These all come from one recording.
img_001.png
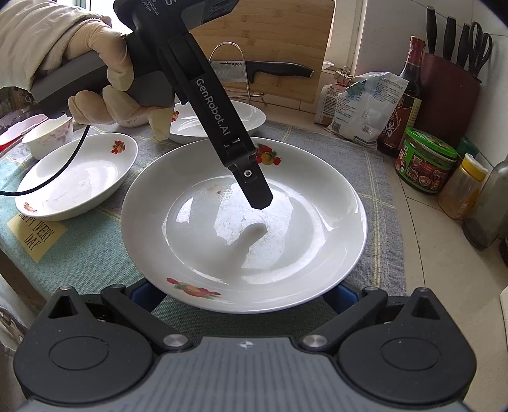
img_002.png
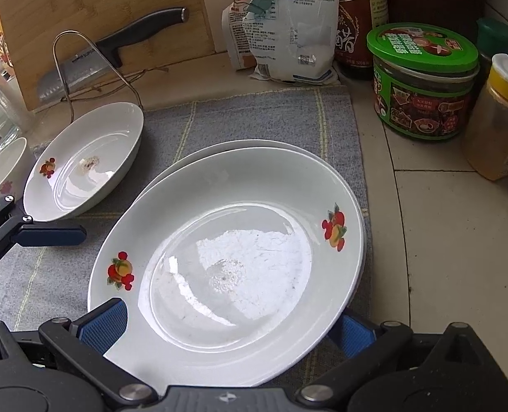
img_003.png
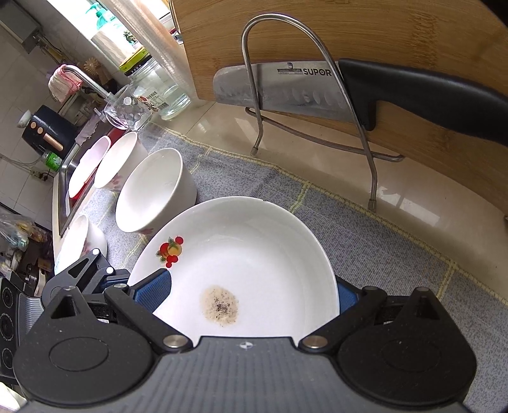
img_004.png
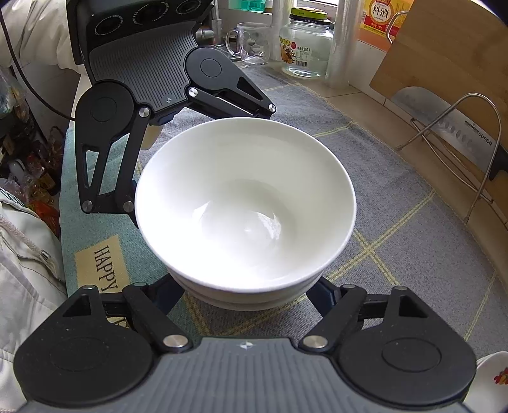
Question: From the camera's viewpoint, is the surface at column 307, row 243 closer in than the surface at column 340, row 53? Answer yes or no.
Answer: yes

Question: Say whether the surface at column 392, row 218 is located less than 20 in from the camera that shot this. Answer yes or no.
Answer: yes

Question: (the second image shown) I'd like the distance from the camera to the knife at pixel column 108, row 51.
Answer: 12.7 in

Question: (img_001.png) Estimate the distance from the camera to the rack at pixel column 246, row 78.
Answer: 15.8 in

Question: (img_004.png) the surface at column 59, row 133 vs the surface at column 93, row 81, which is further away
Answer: the surface at column 59, row 133

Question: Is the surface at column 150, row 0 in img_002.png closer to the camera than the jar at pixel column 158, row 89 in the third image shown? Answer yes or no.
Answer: yes

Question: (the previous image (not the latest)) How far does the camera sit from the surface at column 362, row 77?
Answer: 4.0 in

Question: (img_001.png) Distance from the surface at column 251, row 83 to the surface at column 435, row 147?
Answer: 13.7 in

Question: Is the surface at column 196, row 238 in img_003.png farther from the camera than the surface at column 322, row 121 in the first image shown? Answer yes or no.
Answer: no

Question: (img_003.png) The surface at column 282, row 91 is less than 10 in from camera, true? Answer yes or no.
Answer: yes

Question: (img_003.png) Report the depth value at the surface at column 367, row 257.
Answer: 6.3 in

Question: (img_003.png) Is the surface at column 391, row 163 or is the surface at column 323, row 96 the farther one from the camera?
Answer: the surface at column 391, row 163

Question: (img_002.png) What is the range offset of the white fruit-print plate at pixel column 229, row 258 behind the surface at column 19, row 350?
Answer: 4.9 in

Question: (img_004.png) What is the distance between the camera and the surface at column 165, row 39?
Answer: 5.1 in

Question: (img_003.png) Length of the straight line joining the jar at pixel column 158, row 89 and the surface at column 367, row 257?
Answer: 16.2 in

